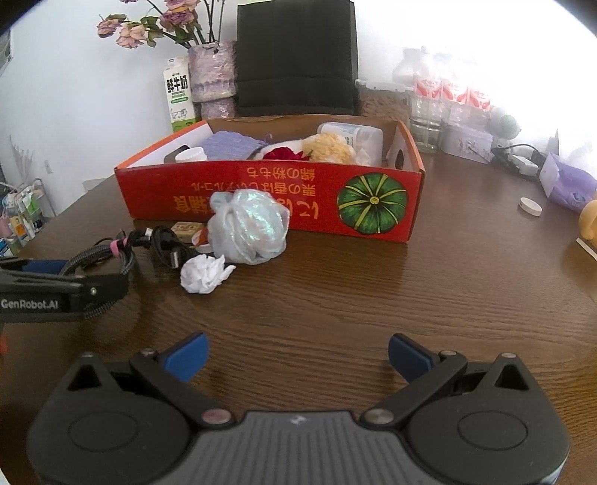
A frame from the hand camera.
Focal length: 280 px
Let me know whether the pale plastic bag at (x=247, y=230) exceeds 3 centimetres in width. yes
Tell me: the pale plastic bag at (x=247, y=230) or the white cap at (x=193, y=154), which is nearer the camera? the pale plastic bag
